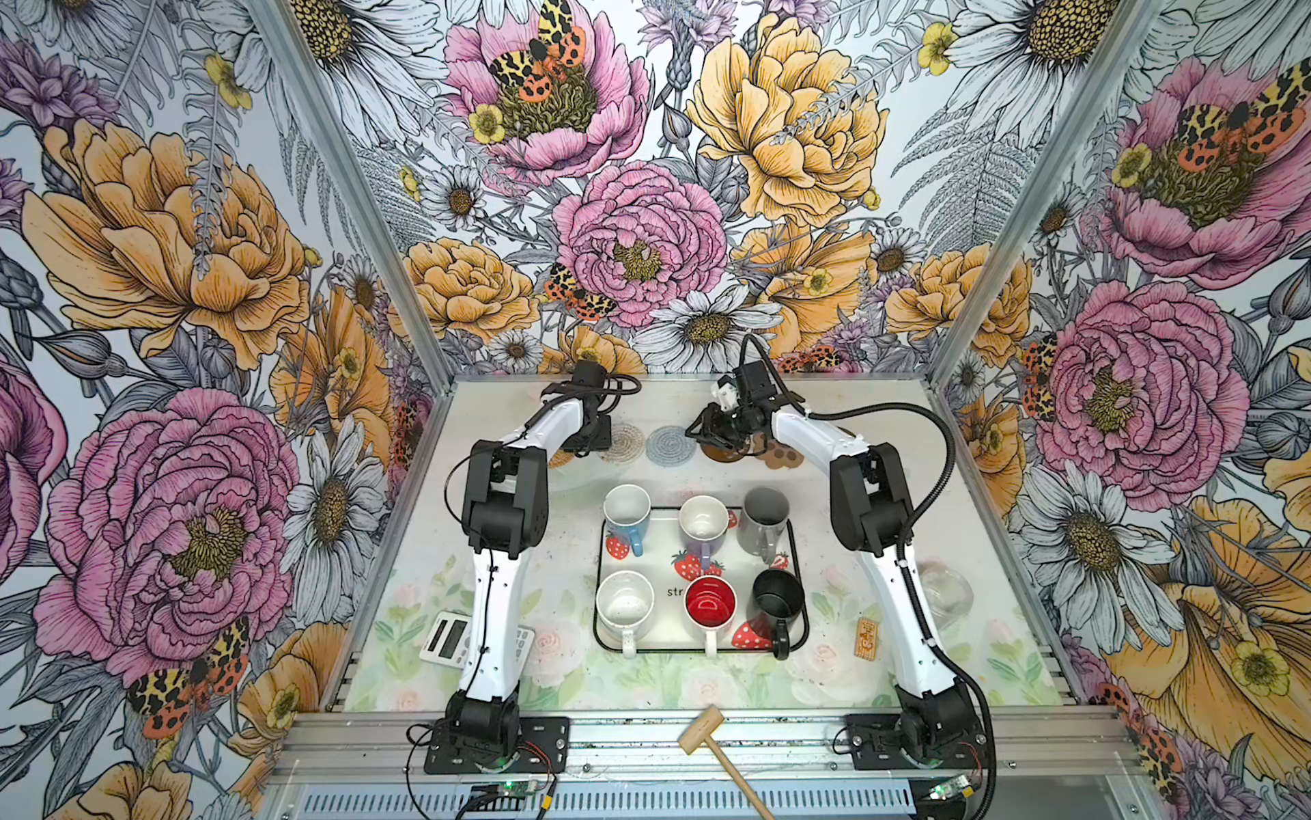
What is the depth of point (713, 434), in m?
0.991
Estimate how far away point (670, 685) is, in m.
0.809
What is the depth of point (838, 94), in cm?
84.0
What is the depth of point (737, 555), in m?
0.957
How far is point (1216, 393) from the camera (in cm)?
64.5
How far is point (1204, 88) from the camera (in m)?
0.661
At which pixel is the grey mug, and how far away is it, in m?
(765, 508), 0.908 m
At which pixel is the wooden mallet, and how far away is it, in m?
(711, 719), 0.759 m
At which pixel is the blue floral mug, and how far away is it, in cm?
(626, 507), 94.2 cm
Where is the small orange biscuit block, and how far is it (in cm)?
(866, 646), 83.1 cm
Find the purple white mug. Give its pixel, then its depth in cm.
(705, 518), 93.1 cm
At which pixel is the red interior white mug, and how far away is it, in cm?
(710, 602), 87.1 cm
